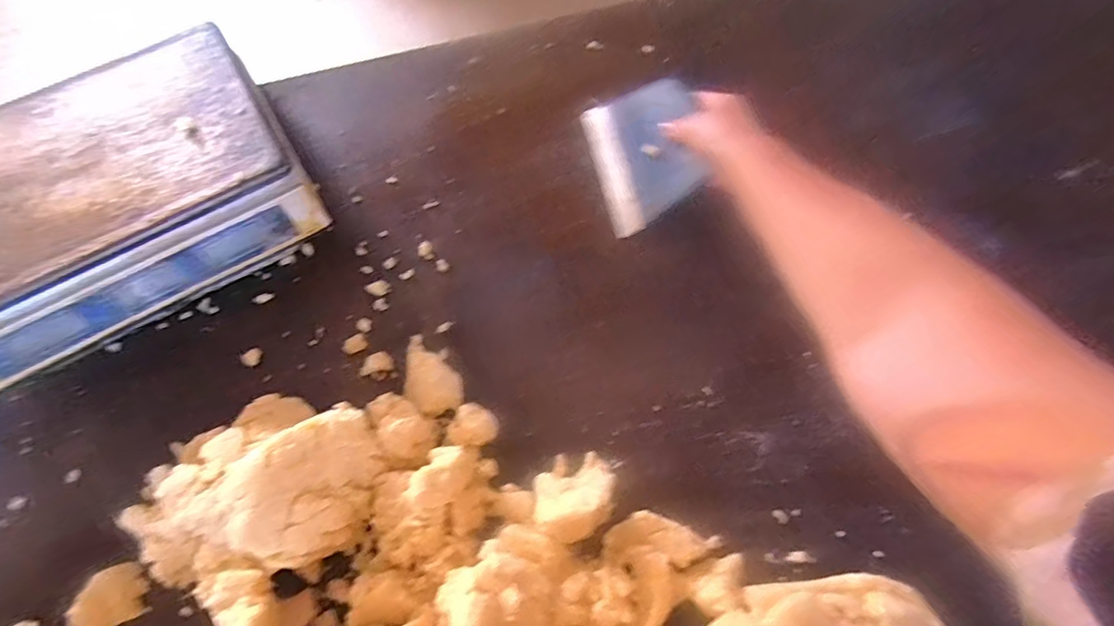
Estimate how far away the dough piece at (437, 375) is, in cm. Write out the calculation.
Endpoints: (420, 335), (420, 411)
True size ≈ 6.9 cm
Apparent size = 411 - 335 = 76 px
Focal length ≈ 540 px
Depth = focal length × true size / apparent size = 540 × 6.9 / 76 = 49.0 cm
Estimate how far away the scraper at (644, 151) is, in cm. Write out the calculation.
Endpoints: (630, 91), (667, 211)
True size ≈ 13.2 cm
Apparent size = √((667 - 630)² + (211 - 91)²) = 126 px
Depth = focal length × true size / apparent size = 540 × 13.2 / 126 = 56.6 cm
